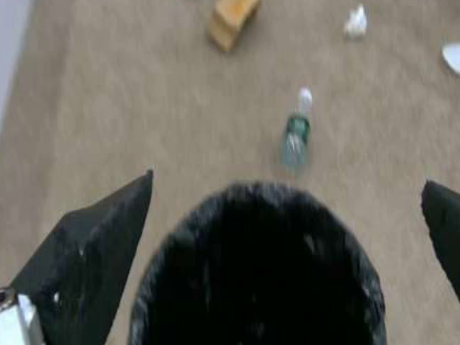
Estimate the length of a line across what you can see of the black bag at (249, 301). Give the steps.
Real size ≈ 24.0 cm
Edges: (134, 305), (383, 298)
Size in pixels = √((383 − 134)² + (305 − 298)²) = 249 px
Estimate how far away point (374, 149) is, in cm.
80.2
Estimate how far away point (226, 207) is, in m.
0.39
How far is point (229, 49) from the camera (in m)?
0.93
